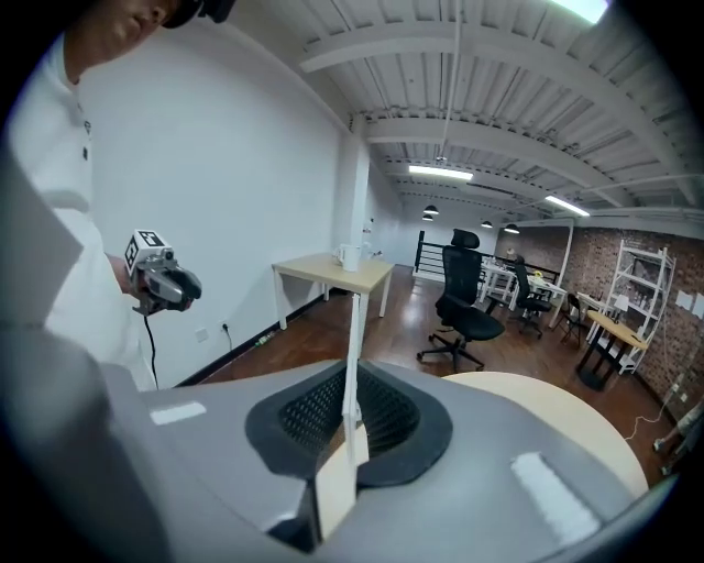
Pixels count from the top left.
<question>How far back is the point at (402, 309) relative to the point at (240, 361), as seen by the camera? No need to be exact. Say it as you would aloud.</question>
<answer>One hundred twenty-eight centimetres</answer>
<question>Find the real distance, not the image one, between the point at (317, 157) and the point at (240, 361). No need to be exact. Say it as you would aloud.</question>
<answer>Two hundred twenty-six centimetres</answer>
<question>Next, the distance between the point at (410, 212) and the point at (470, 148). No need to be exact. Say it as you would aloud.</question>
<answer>Three hundred thirty-one centimetres</answer>
